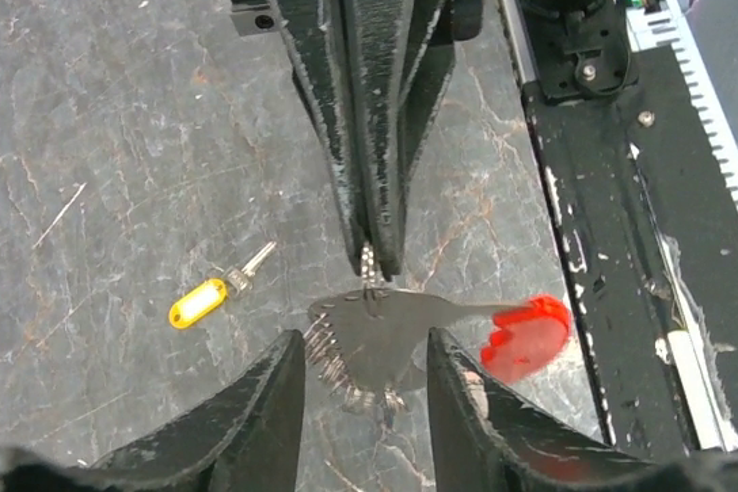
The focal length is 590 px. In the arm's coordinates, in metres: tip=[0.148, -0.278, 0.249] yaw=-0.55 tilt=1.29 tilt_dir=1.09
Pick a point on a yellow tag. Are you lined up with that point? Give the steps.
Yellow tag: pixel (204, 300)
Spot straight below the gripper: (458, 444)
Offset right in the picture ≈ -0.177 m
Offset up in the picture ≈ 0.106 m
Picture right, in the arm's axes = (cos(yaw), sin(yaw)) = (cos(-0.55), sin(-0.55)) = (0.853, -0.523)
Picture up, in the arm's axes = (-sin(yaw), cos(yaw)) = (0.523, 0.853)
Move = offset right · picture right + offset up · picture up = -0.177 · (0.853, -0.523) + 0.106 · (0.523, 0.853) = (-0.096, 0.183) m
Target = tip + move = (0.148, -0.278) + (-0.096, 0.183) = (0.052, -0.095) m
Length of the move = √((-0.096)² + 0.183²) = 0.207 m
Lined up (within 0.02 m)? 0.207 ≥ 0.02, so no
